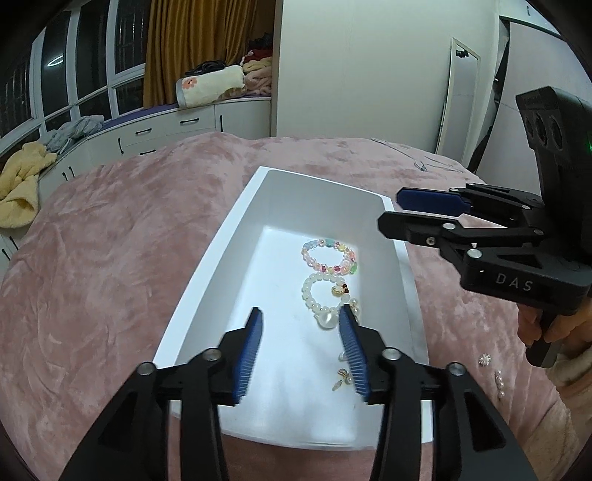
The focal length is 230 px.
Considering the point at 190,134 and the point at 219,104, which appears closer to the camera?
the point at 219,104

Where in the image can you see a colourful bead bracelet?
(328, 255)

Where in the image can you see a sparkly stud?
(485,359)

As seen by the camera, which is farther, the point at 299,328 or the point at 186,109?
the point at 186,109

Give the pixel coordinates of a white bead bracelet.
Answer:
(322, 296)

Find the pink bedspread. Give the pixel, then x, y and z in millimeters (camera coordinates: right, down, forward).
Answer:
(104, 266), at (-331, 18, 281)

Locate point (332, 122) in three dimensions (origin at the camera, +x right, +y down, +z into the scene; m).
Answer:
(0.196, -0.765, 1.134)

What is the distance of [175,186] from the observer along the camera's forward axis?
1.146 ft

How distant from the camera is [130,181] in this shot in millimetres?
430

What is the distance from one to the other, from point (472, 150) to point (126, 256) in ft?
7.646

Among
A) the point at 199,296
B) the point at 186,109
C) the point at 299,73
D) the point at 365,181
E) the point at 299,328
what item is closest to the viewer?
the point at 199,296

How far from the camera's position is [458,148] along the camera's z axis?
1400 mm

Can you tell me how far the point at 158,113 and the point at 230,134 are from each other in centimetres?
106.0

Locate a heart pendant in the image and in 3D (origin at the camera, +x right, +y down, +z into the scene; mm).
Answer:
[326, 321], at (33, 77, 257)

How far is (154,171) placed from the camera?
420 millimetres

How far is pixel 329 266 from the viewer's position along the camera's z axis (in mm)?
315

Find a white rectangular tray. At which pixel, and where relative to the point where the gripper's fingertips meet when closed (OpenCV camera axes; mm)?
[237,207], offset (-61, -83, 86)

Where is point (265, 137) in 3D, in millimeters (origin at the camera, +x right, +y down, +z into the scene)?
(-228, -815, 1408)

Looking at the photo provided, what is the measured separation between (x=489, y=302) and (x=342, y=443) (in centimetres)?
34.7

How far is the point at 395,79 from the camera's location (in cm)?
97.8

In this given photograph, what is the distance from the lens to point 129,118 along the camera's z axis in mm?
1110

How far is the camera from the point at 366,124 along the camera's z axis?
1183 millimetres
